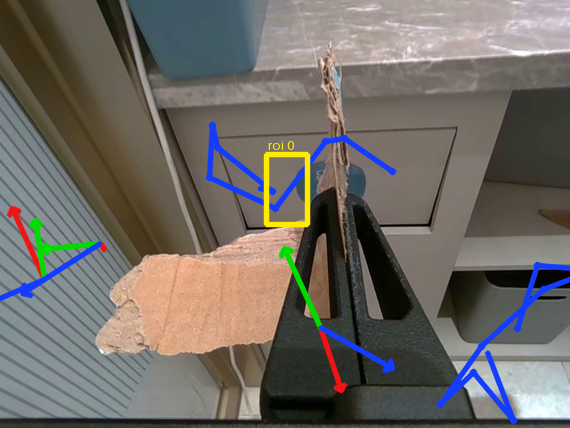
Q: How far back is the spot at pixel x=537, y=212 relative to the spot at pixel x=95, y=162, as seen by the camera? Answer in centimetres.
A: 30.3 cm
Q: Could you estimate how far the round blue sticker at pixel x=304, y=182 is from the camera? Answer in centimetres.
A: 55.4 cm
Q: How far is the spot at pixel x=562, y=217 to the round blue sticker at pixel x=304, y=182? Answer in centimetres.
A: 55.3 cm
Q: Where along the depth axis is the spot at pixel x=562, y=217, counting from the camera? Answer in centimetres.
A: 73.6 cm
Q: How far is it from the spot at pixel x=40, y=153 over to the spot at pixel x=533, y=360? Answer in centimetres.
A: 115.0 cm
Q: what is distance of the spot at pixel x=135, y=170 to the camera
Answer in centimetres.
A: 49.1 cm
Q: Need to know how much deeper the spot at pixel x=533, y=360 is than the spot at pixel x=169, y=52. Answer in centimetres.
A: 60.4 cm
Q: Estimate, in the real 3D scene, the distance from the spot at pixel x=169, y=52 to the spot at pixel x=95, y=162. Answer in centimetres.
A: 16.3 cm
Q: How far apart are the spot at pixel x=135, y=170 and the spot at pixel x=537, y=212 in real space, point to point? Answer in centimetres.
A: 74.2 cm
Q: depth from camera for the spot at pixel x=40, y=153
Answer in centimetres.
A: 39.5 cm
